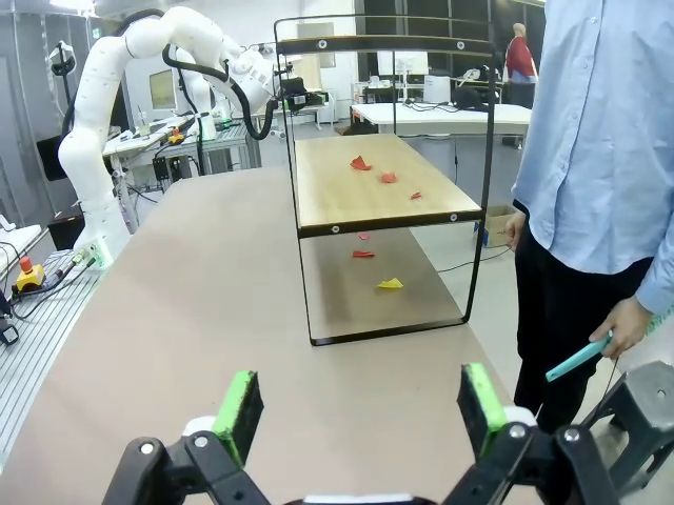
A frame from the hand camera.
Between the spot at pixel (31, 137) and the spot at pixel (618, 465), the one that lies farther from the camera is the spot at pixel (31, 137).
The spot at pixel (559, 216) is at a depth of 0.60 metres.
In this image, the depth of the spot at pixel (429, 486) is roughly 0.27 metres.
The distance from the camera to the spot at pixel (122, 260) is 0.75 metres.
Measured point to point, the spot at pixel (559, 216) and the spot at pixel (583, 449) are 0.64 metres apart.
